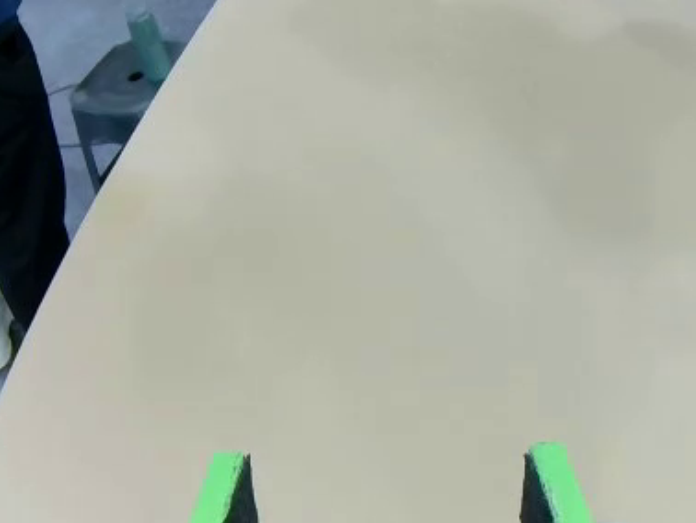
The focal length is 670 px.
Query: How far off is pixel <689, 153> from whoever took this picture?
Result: 0.492 metres
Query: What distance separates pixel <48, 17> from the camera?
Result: 2.477 metres
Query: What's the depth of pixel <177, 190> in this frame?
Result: 0.510 metres
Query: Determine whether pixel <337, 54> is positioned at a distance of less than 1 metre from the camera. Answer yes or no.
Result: Yes
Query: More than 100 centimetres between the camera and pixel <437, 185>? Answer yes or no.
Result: No
